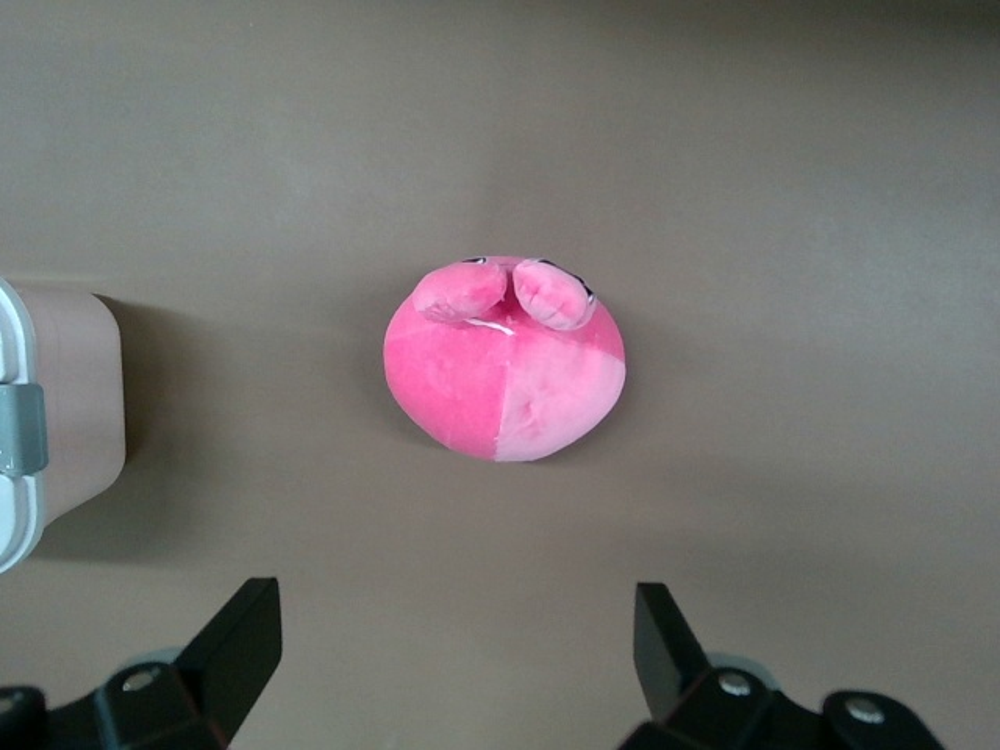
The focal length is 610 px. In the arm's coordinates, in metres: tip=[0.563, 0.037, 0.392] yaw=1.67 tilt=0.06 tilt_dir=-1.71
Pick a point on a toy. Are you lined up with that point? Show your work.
Toy: pixel (505, 352)
Going straight down, the gripper lands at: (507, 423)
Offset right in the image ≈ 0.000 m
Offset up in the image ≈ 0.052 m
Image right, in the arm's axes = (cos(yaw), sin(yaw)) = (cos(1.67), sin(1.67)) = (-0.099, 0.995)
Image up, in the arm's axes = (-sin(yaw), cos(yaw)) = (-0.995, -0.099)
Move = offset right · image right + offset up · image up = 0.000 · (-0.099, 0.995) + 0.052 · (-0.995, -0.099) = (-0.052, -0.005) m
New position = tip + move = (0.563, 0.037) + (-0.052, -0.005) = (0.511, 0.032) m
Distance to move = √((-0.052)² + (-0.005)²) = 0.052 m
Lined up (within 0.02 m)? 0.052 ≥ 0.02, so no
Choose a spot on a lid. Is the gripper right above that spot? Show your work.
Lid: pixel (22, 397)
Going straight down, the gripper lands at: (507, 423)
Offset right in the image ≈ -0.326 m
Offset up in the image ≈ 0.027 m
Image right, in the arm's axes = (cos(yaw), sin(yaw)) = (cos(1.67), sin(1.67)) = (-0.099, 0.995)
Image up, in the arm's axes = (-sin(yaw), cos(yaw)) = (-0.995, -0.099)
Move = offset right · image right + offset up · image up = -0.326 · (-0.099, 0.995) + 0.027 · (-0.995, -0.099) = (0.005, -0.327) m
New position = tip + move = (0.563, 0.037) + (0.005, -0.327) = (0.568, -0.290) m
Distance to move = √(0.005² + (-0.327)²) = 0.327 m
Lined up (within 0.02 m)? 0.327 ≥ 0.02, so no
